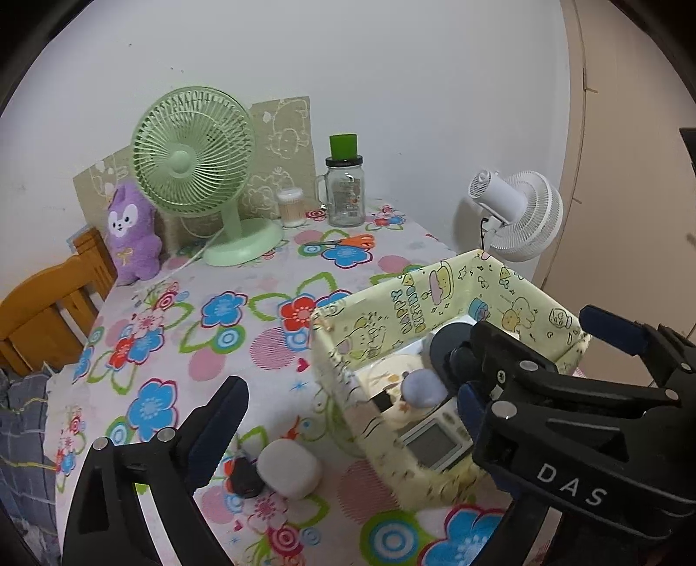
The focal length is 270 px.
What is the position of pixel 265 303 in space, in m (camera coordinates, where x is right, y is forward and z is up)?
(-0.120, 0.363, 0.002)

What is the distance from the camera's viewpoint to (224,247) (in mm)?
459

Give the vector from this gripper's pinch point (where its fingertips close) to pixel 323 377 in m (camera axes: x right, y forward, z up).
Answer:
(-0.023, 0.090, -0.027)

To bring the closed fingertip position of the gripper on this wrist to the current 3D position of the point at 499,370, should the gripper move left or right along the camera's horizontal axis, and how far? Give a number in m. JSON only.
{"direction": "right", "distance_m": 0.054}

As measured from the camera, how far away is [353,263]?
425 millimetres

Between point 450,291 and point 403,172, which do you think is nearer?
point 450,291

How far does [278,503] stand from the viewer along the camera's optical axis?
17.0 centimetres

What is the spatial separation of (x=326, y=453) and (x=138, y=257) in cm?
50.8

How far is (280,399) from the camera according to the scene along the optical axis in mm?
249

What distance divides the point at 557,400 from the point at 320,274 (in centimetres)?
37.2

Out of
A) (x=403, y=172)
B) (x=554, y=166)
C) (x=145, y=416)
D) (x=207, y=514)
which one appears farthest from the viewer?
(x=554, y=166)

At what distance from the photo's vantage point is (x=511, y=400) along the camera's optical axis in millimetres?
67

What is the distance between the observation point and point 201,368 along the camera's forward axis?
0.279m

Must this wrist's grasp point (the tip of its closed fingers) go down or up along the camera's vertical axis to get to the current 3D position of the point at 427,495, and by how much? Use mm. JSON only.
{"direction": "down", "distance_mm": 55}

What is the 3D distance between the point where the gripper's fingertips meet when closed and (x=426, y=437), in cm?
10.7

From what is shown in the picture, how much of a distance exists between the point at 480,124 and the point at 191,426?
2.965ft

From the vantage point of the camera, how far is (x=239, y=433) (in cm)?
22.0

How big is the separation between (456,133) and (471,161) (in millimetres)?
110

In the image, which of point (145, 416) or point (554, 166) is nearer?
point (145, 416)

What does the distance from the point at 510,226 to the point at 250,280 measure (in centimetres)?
67.2

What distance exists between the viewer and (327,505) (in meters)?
0.170

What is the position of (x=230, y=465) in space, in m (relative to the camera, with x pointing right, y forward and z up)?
(-0.110, 0.194, -0.146)

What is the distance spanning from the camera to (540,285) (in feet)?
3.627

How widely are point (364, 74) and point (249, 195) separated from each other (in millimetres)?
394

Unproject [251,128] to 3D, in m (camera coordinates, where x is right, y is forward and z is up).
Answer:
(-0.139, 0.296, 0.247)

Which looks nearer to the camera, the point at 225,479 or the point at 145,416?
the point at 225,479

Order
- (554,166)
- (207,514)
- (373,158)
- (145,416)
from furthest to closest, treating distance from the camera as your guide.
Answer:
(554,166) → (373,158) → (145,416) → (207,514)
